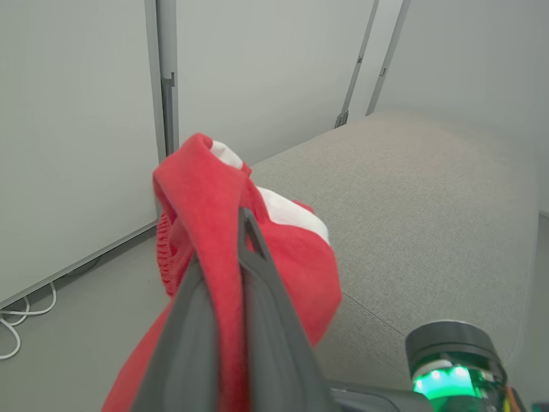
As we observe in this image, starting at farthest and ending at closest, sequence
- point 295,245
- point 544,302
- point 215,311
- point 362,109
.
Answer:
point 362,109
point 544,302
point 295,245
point 215,311

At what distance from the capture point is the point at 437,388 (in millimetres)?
145

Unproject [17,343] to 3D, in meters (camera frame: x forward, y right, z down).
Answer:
(0.548, -0.576, 0.314)

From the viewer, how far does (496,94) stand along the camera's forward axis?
1072 mm

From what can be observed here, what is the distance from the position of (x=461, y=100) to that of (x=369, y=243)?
103.2 cm

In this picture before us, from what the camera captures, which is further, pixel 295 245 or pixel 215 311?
pixel 295 245

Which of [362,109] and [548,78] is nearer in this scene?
[548,78]

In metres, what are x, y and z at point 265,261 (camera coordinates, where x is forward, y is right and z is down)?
(0.078, -0.003, 0.016)

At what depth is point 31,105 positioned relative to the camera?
43.9 centimetres

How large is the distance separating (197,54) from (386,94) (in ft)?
3.38

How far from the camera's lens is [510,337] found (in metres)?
0.38

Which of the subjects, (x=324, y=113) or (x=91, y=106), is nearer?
(x=91, y=106)

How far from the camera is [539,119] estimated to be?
1.01m

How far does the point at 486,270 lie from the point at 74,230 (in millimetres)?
817

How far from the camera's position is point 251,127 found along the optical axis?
3.262 ft

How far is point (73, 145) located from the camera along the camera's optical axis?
532 mm

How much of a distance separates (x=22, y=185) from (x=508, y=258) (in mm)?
880

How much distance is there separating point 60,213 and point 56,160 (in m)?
0.13

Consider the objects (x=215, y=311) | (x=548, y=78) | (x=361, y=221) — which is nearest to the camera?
(x=215, y=311)

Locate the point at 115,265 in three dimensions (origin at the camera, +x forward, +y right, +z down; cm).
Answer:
(76.9, -46.5, 17.6)

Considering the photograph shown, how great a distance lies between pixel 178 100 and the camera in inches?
27.55

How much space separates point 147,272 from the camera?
77.1 cm

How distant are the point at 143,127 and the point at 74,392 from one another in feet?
1.96
